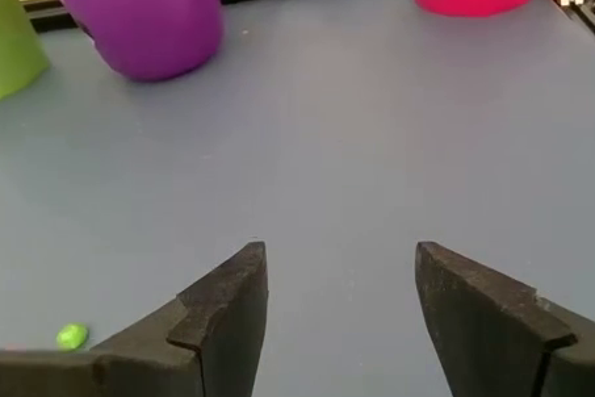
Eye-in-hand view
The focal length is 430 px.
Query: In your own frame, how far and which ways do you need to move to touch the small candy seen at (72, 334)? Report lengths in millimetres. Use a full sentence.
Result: The move that takes the tool tip to the small candy seen at (72, 334), in its own frame, is 127 mm left, 85 mm down and 81 mm forward.
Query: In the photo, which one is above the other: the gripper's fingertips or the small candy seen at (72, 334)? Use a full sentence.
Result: In the photo, the gripper's fingertips are above the small candy seen at (72, 334).
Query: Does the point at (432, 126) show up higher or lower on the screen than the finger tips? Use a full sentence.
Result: The point at (432, 126) is higher in the picture.
